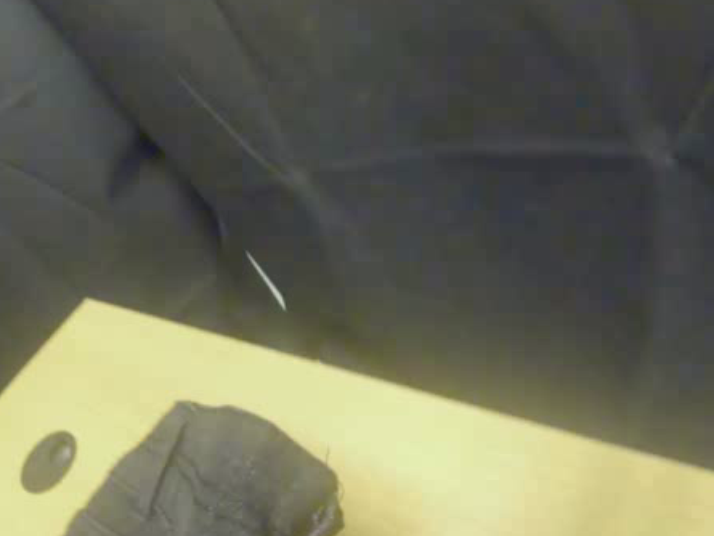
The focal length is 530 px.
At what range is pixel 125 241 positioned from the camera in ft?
2.015

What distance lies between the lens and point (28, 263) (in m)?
0.519

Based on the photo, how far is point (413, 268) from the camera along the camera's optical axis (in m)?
0.564

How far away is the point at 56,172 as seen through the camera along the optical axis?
21.20 inches

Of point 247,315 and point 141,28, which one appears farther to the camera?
point 247,315

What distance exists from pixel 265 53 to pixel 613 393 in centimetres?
51.5

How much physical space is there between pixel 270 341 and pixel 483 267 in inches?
14.24

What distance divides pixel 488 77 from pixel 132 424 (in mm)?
386

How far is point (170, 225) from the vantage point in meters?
0.661

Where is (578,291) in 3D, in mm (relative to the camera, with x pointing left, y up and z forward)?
(-213, -11, 479)

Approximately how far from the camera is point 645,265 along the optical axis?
42.2 cm

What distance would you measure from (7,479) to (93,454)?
9.0cm

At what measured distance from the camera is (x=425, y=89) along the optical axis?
411mm

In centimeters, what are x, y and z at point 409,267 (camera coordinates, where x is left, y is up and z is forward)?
(-5.7, 0.3, 56.7)

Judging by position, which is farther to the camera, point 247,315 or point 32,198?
point 247,315

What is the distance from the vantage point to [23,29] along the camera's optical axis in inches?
18.96
